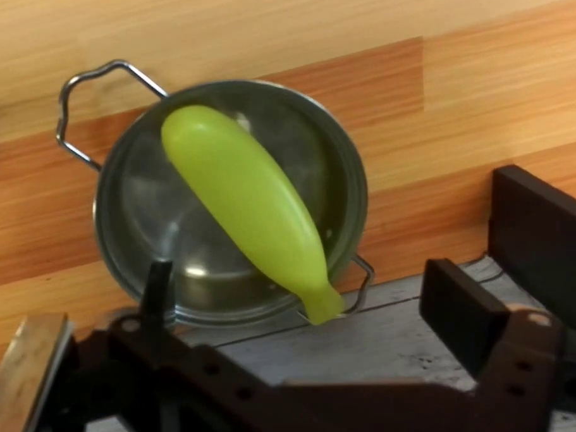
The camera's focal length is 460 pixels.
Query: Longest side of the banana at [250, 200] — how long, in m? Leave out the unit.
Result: 0.102
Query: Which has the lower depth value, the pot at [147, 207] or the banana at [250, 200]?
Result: banana
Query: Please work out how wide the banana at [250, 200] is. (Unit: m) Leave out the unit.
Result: 0.030
